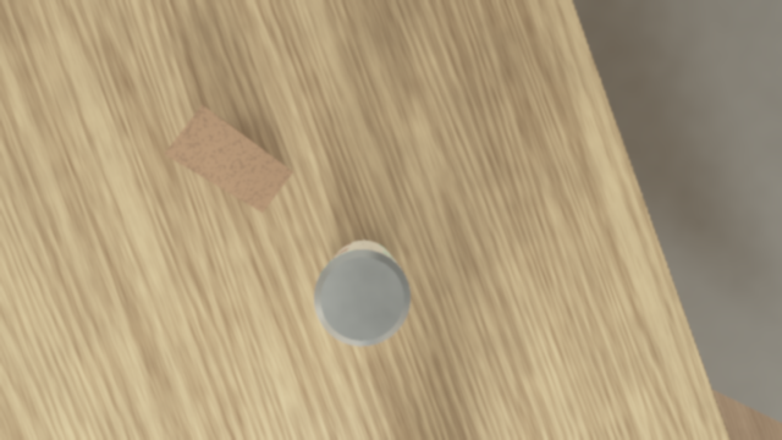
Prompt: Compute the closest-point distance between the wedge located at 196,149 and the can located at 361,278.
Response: 6.8 centimetres

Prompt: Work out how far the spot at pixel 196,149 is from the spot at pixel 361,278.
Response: 16.0 centimetres

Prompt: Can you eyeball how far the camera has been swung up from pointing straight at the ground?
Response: 3 deg

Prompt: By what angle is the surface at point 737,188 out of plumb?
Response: 0 deg

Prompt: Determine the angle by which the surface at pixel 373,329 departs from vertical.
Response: 90 deg

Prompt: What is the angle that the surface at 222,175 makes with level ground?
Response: 47 deg

